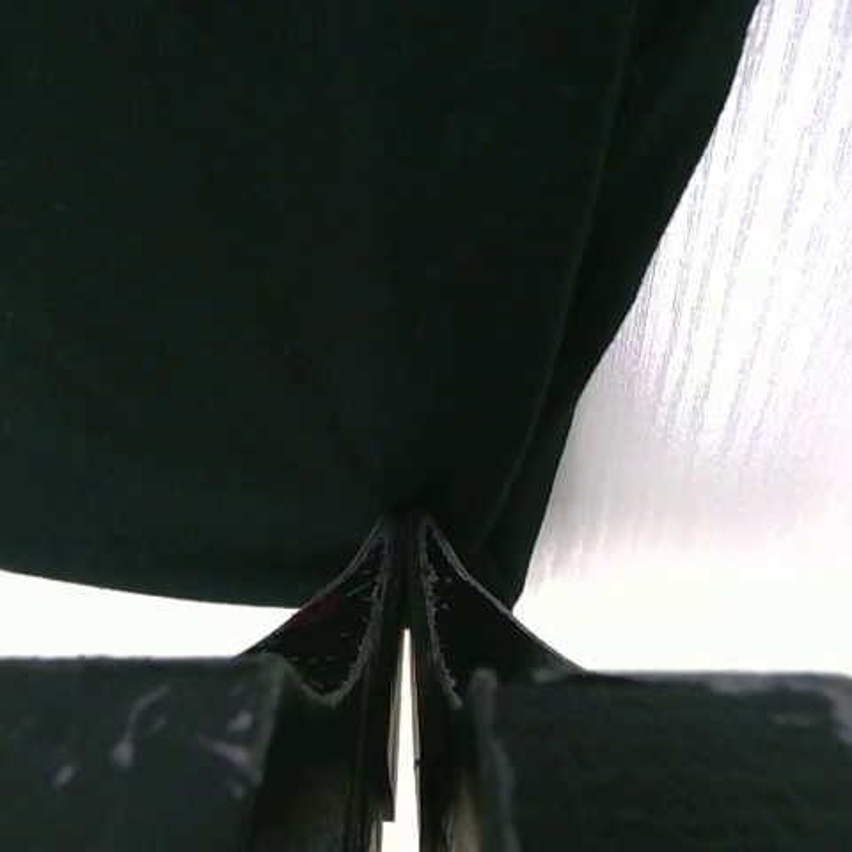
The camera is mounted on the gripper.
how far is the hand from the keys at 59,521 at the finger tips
I don't see any keys in this image.

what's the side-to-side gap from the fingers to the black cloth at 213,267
3.3 cm left

